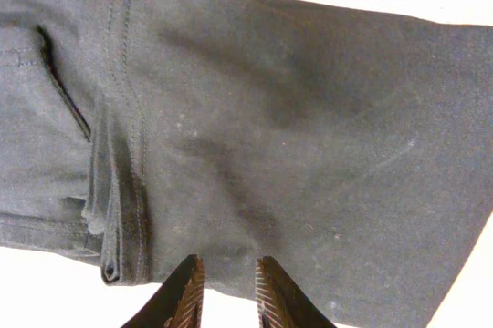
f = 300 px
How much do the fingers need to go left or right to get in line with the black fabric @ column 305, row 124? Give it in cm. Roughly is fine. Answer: 4 right
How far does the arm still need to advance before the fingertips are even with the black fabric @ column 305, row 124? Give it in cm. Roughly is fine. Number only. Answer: 7
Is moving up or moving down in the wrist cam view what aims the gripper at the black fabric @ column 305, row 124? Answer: up
